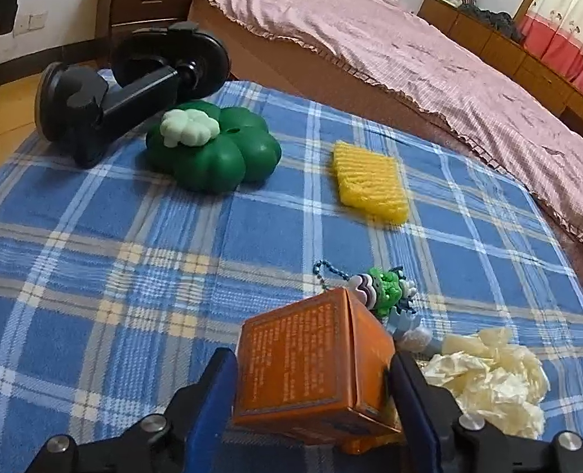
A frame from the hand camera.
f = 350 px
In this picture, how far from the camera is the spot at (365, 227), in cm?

approx. 24 centimeters

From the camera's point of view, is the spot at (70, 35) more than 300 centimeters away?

no

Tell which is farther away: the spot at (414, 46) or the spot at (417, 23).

the spot at (417, 23)

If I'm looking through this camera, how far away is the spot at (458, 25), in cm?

approx. 253 centimeters

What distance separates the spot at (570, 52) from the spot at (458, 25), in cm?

approx. 108 centimeters

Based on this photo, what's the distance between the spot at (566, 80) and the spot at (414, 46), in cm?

approx. 198 centimeters

